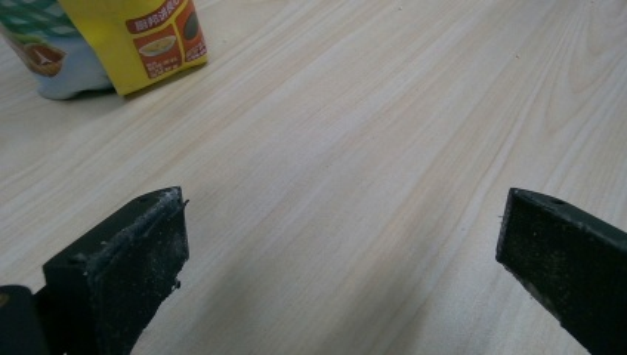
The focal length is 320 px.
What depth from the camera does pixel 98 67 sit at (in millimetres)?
133

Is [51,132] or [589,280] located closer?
[589,280]

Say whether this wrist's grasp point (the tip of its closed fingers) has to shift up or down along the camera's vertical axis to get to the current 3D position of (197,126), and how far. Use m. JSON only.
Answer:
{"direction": "up", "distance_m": 0.031}

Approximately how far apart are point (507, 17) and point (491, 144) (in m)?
0.11

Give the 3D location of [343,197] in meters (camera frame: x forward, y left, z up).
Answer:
(0.135, -0.013, -0.008)

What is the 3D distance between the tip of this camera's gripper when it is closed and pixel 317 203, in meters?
0.02

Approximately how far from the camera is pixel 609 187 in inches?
5.78

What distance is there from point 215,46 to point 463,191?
0.481 feet

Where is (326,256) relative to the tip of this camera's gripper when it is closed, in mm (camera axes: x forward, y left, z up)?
(9, 5, -23)

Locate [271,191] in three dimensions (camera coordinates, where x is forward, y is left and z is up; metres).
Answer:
(0.134, 0.018, -0.006)

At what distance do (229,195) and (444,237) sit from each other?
0.09m

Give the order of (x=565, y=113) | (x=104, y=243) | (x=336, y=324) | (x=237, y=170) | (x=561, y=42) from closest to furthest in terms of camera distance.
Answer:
(x=104, y=243) < (x=336, y=324) < (x=237, y=170) < (x=565, y=113) < (x=561, y=42)

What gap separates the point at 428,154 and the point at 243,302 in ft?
0.33

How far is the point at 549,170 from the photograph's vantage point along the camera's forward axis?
14.9 centimetres

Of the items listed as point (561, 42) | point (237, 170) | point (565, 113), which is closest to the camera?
point (237, 170)

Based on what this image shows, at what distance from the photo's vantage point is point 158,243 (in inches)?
2.84

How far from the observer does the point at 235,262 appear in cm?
11.9

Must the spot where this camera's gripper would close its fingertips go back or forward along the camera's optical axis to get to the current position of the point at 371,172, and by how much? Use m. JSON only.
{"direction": "forward", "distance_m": 0.029}

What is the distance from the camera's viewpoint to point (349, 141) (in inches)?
5.90

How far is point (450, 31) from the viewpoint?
0.20m

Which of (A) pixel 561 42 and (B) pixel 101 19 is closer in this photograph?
(B) pixel 101 19

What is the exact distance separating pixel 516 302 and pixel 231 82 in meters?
0.16

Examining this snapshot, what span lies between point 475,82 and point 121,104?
18.2cm

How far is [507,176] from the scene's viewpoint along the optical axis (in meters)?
0.15

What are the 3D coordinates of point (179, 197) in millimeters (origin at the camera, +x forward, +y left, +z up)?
(83, 35, -5)

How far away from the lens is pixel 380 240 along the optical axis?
0.13 meters
